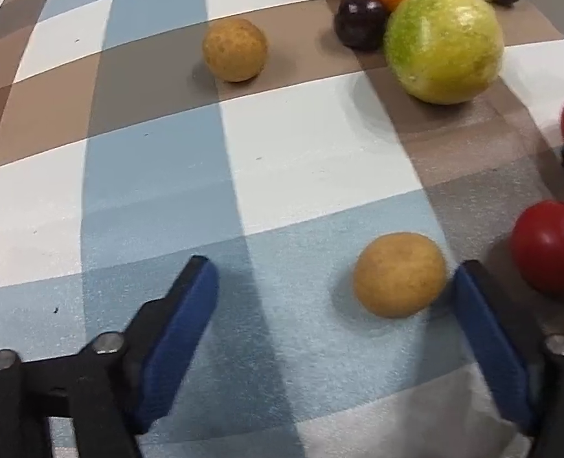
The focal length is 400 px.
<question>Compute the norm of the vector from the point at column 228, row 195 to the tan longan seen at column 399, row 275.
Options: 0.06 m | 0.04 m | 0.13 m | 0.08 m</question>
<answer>0.08 m</answer>
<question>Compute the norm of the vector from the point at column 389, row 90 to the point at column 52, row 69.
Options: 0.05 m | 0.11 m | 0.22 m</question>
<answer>0.22 m</answer>
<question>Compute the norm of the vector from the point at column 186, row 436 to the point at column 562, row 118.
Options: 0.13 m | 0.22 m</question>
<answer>0.22 m</answer>
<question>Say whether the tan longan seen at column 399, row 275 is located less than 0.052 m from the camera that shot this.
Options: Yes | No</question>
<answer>No</answer>
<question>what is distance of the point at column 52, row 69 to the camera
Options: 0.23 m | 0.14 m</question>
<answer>0.23 m</answer>
